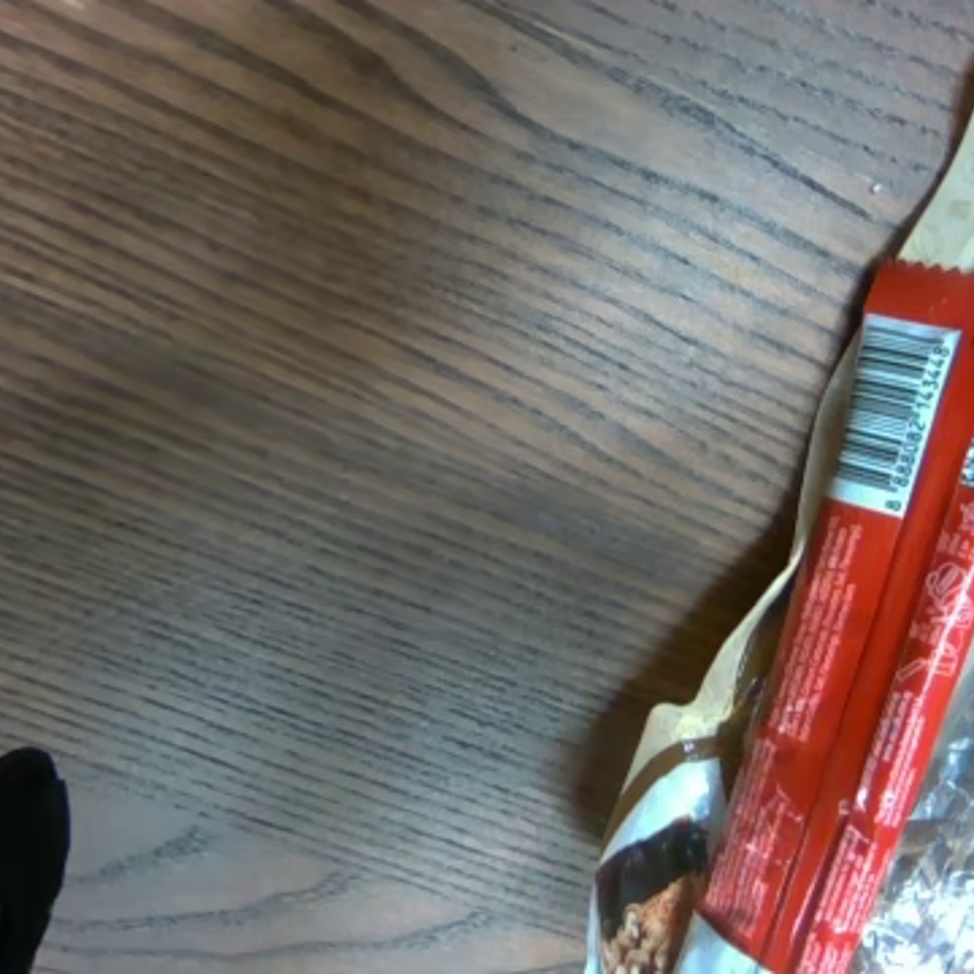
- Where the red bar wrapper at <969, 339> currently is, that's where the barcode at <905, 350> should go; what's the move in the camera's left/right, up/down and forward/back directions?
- 9mm to the right / 1mm up / 5mm back
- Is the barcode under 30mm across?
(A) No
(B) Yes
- B
